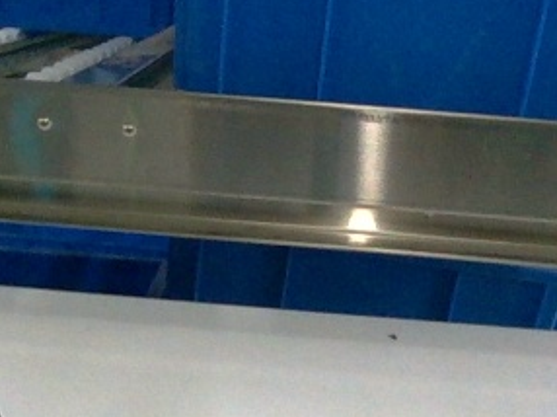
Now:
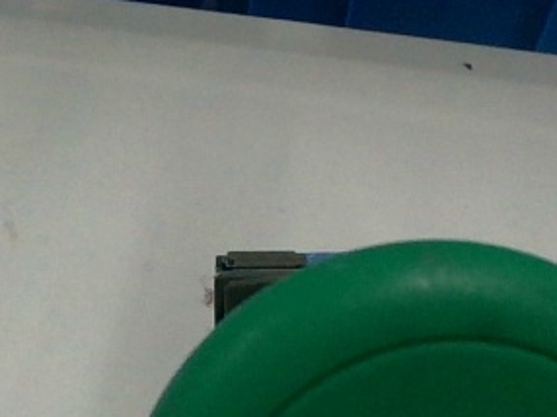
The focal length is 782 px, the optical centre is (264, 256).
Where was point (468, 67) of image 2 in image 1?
[393, 337]
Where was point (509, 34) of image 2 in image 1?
[423, 306]
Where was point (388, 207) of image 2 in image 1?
out of view
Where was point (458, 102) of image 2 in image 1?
[388, 367]
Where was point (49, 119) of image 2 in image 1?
[36, 399]
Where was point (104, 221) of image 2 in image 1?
out of view
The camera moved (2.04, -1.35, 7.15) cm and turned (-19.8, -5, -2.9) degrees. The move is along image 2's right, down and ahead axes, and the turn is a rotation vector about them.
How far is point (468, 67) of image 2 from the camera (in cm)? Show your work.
Same point in image 1: (393, 337)
Lens distortion: small
With the camera's turn undone = (393, 337) rotated by (19.8, 5, 2.9) degrees = (471, 70)
Shift in x = 471 - 468 = 3 px, too small to triangulate
Estimated depth ≈ 50.4 cm
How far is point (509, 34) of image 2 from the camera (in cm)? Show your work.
Same point in image 1: (423, 306)
Lens distortion: small
With the camera's turn undone = (423, 306) rotated by (19.8, 5, 2.9) degrees = (508, 38)
Shift in y = 38 - 34 = 4 px, too small to triangulate
Estimated depth ≈ 78.7 cm
